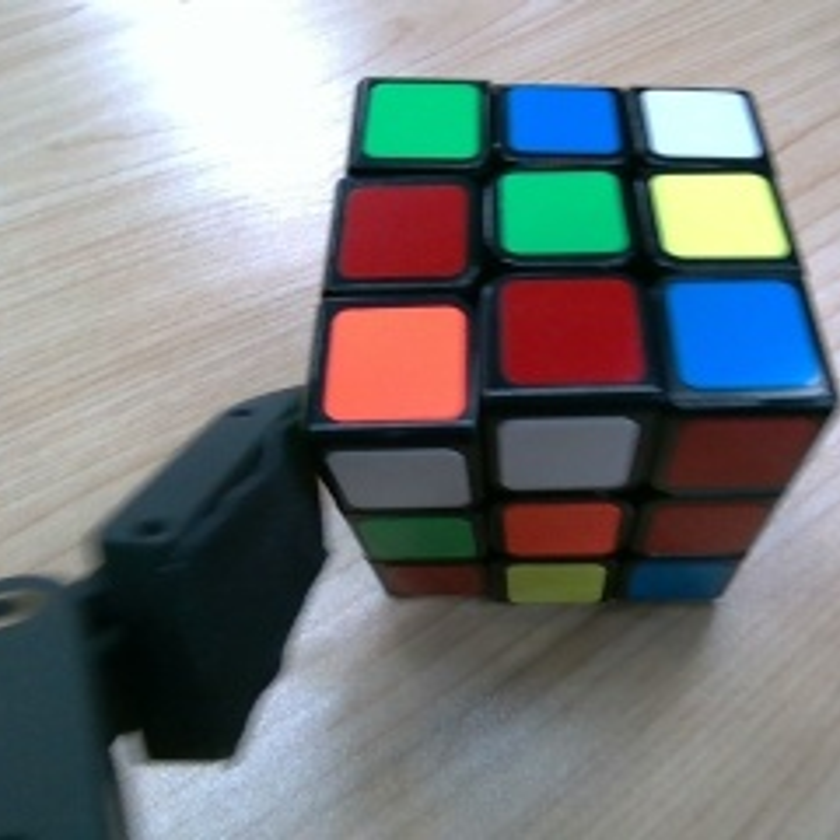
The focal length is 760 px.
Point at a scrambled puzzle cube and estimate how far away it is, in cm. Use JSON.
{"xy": [572, 397], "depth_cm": 8.0}
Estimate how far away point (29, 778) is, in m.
0.047
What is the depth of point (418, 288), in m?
0.078
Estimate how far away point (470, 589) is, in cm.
12.0
